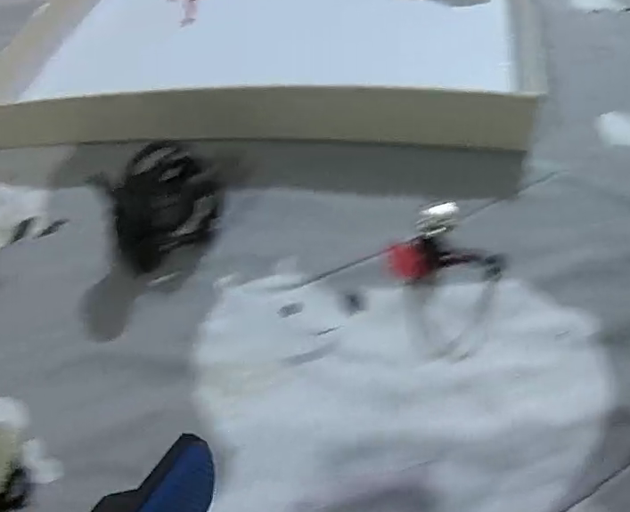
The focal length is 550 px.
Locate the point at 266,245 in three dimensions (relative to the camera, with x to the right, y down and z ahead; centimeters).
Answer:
(-2.0, -0.4, 22.6)

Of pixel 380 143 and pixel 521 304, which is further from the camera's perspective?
pixel 380 143

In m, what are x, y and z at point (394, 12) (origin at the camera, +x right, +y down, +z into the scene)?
(0.044, -0.152, 0.317)

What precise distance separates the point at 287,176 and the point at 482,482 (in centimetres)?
15.4

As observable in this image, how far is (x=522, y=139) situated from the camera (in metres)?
0.228

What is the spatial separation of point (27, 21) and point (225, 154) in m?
0.314

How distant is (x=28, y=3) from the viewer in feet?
1.429

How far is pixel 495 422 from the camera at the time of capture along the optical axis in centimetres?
16.9

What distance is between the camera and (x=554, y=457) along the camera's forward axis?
158 mm

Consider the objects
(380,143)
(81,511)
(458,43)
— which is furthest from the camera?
(458,43)

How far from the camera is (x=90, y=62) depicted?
1.121ft

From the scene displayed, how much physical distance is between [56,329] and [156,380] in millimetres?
60

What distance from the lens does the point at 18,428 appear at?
0.641 feet

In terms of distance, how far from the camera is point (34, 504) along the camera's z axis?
6.93 inches

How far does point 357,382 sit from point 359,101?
11.9 cm

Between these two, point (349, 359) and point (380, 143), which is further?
point (380, 143)

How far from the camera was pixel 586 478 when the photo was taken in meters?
0.151

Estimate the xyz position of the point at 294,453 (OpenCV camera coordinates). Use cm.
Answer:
(-0.9, 6.5, 17.5)

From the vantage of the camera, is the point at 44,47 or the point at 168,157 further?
the point at 44,47

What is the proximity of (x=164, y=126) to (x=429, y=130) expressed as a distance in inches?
5.16

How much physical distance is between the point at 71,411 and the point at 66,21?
0.307 m

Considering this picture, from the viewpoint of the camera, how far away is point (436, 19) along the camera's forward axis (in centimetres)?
30.8

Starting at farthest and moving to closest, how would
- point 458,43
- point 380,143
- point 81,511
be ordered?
point 458,43
point 380,143
point 81,511
